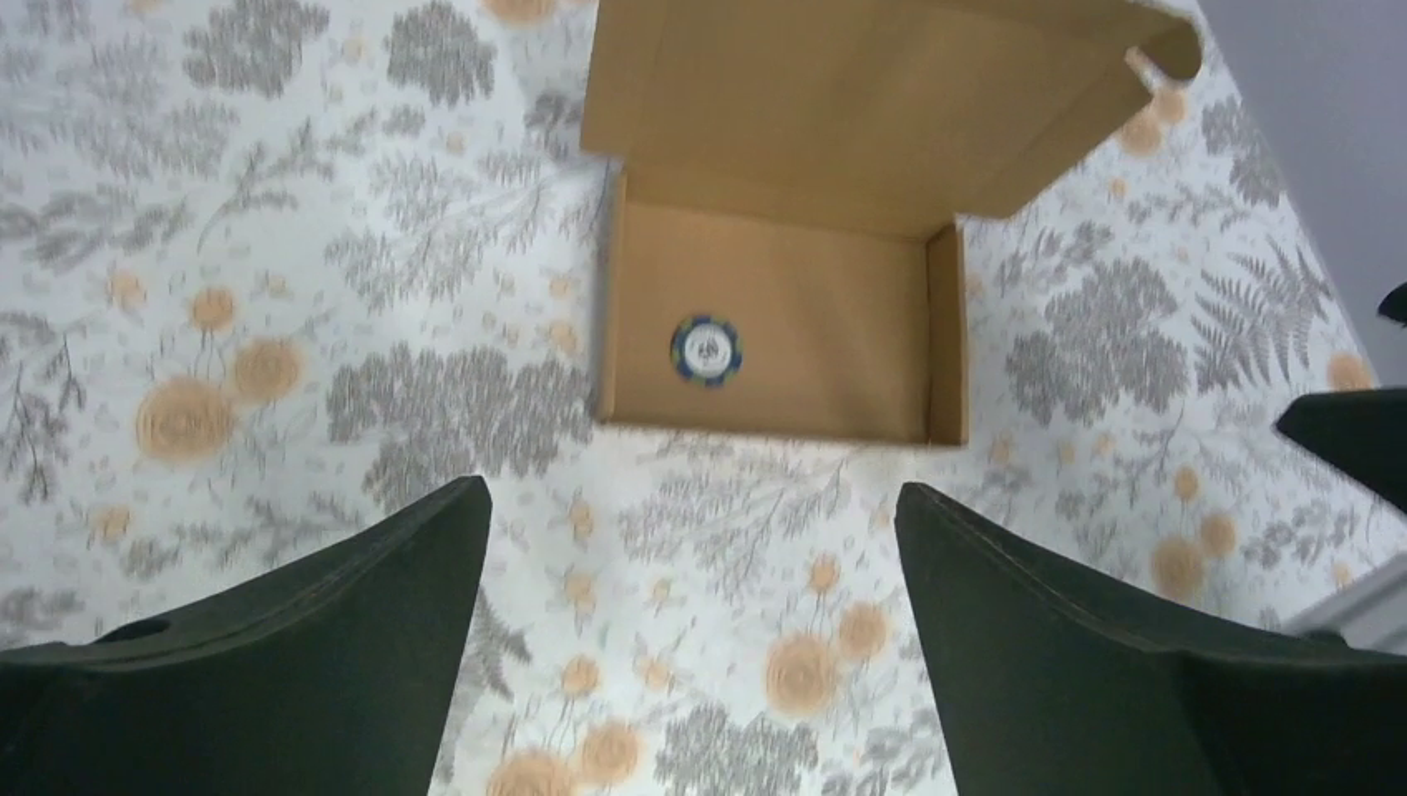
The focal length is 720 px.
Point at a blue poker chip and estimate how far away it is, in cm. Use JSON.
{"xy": [705, 347], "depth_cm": 39.5}
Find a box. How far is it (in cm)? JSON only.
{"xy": [818, 123], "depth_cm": 33.8}
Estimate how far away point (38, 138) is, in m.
0.334
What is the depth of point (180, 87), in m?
0.354
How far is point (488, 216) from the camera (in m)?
0.381
